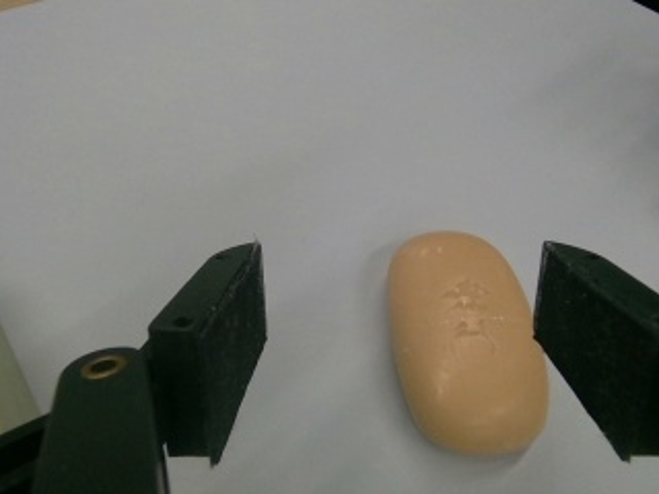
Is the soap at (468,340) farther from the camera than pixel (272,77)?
No.
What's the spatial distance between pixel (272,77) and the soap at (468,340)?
The distance is about 0.203 m.
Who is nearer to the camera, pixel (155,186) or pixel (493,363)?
Pixel (493,363) is closer.
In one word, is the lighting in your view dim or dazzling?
Dim
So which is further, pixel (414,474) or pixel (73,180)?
Pixel (73,180), I'd say.
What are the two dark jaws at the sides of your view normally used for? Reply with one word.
Gripping
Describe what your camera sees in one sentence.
A smooth, rounded tan-orange object that looks like a bar of soap lies on a plain pale grey surface, with my two dark gripper fingers on either side of the view.
